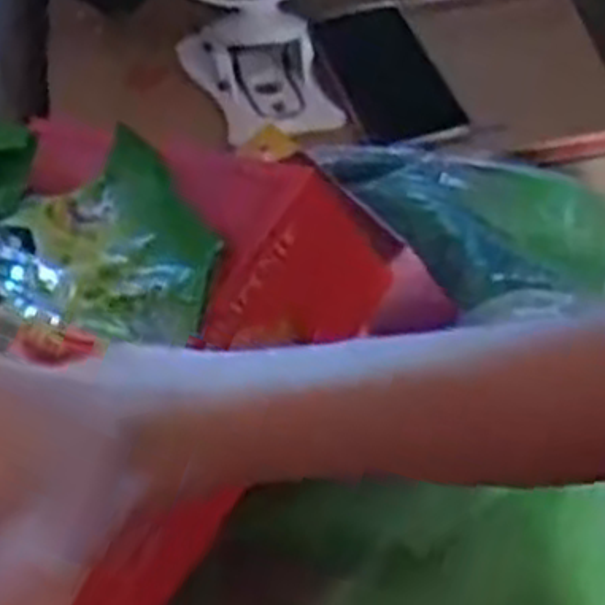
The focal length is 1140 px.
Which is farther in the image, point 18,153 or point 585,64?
point 585,64

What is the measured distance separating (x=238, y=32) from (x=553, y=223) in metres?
0.262

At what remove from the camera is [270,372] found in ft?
1.046

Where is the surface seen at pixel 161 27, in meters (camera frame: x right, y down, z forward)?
(-0.105, -0.206, 0.868)

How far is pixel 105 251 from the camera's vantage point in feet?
1.766

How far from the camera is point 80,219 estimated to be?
1.838 ft

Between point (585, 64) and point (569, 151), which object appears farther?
point (585, 64)

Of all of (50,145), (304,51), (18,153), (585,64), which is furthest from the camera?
(585,64)

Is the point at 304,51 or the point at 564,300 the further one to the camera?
the point at 304,51

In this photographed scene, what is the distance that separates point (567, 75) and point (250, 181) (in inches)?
18.79

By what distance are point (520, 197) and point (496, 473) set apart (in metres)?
0.429

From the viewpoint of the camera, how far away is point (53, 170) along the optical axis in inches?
27.62

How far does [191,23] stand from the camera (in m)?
0.852

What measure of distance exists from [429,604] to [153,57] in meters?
0.482

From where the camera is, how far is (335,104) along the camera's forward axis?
0.836 m

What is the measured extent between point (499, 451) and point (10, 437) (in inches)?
7.40

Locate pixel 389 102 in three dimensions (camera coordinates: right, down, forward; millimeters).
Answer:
(69, -156, 886)

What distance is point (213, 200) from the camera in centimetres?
53.5

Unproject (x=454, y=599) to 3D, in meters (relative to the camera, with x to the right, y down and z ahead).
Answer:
(0.077, 0.149, 0.565)

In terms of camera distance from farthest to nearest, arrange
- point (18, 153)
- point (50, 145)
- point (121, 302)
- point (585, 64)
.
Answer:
point (585, 64), point (50, 145), point (18, 153), point (121, 302)

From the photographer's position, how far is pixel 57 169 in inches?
27.47

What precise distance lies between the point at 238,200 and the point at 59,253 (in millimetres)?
85

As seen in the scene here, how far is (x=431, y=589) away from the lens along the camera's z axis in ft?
1.845
